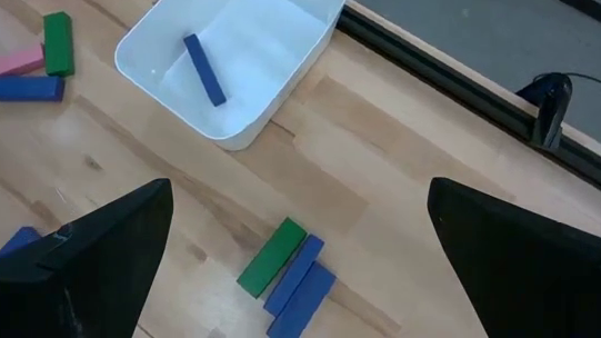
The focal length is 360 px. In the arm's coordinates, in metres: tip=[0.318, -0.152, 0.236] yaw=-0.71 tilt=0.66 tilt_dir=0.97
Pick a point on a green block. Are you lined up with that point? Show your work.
Green block: at (262, 269)
Going straight down, the gripper lands at: (307, 230)
Gap right in the picture ≈ -0.041 m
Gap up in the picture ≈ -0.034 m
Picture right, in the arm's axes = (cos(yaw), sin(yaw)) = (cos(-0.71), sin(-0.71)) = (0.758, -0.652)
Picture up, in the arm's axes = (-sin(yaw), cos(yaw)) = (0.652, 0.758)
Move = gap right · picture right + gap up · picture up = -0.041 · (0.758, -0.652) + (-0.034) · (0.652, 0.758) = (-0.053, 0.001) m
Target = tip + move = (0.318, -0.152) + (-0.053, 0.001) = (0.265, -0.151) m
Distance to move = √((-0.053)² + 0.001²) = 0.053 m
Lined up (within 0.02 m)? 0.053 ≥ 0.02, so no
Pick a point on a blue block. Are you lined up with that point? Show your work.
Blue block: at (312, 247)
Going straight down, the gripper lands at: (307, 230)
Gap right in the picture ≈ 0.005 m
Gap up in the picture ≈ -0.015 m
Picture right, in the arm's axes = (cos(yaw), sin(yaw)) = (cos(-0.71), sin(-0.71)) = (0.758, -0.652)
Picture up, in the arm's axes = (-sin(yaw), cos(yaw)) = (0.652, 0.758)
Move = gap right · picture right + gap up · picture up = 0.005 · (0.758, -0.652) + (-0.015) · (0.652, 0.758) = (-0.006, -0.015) m
Target = tip + move = (0.318, -0.152) + (-0.006, -0.015) = (0.312, -0.167) m
Distance to move = √((-0.006)² + (-0.015)²) = 0.016 m
Lined up (within 0.02 m)? 0.016 < 0.02, so yes
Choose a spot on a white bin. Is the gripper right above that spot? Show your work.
White bin: at (260, 11)
Going straight down, the gripper lands at: (307, 230)
Gap right in the picture ≈ -0.049 m
Gap up in the picture ≈ 0.239 m
Picture right, in the arm's axes = (cos(yaw), sin(yaw)) = (cos(-0.71), sin(-0.71)) = (0.758, -0.652)
Picture up, in the arm's axes = (-sin(yaw), cos(yaw)) = (0.652, 0.758)
Move = gap right · picture right + gap up · picture up = -0.049 · (0.758, -0.652) + 0.239 · (0.652, 0.758) = (0.119, 0.213) m
Target = tip + move = (0.318, -0.152) + (0.119, 0.213) = (0.437, 0.061) m
Distance to move = √(0.119² + 0.213²) = 0.244 m
Lined up (within 0.02 m)? 0.244 ≥ 0.02, so no
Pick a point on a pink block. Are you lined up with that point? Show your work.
Pink block: at (23, 61)
Going straight down, the gripper lands at: (307, 230)
Gap right in the picture ≈ -0.306 m
Gap up in the picture ≈ 0.176 m
Picture right, in the arm's axes = (cos(yaw), sin(yaw)) = (cos(-0.71), sin(-0.71)) = (0.758, -0.652)
Picture up, in the arm's axes = (-sin(yaw), cos(yaw)) = (0.652, 0.758)
Move = gap right · picture right + gap up · picture up = -0.306 · (0.758, -0.652) + 0.176 · (0.652, 0.758) = (-0.117, 0.333) m
Target = tip + move = (0.318, -0.152) + (-0.117, 0.333) = (0.201, 0.181) m
Distance to move = √((-0.117)² + 0.333²) = 0.353 m
Lined up (within 0.02 m)? 0.353 ≥ 0.02, so no
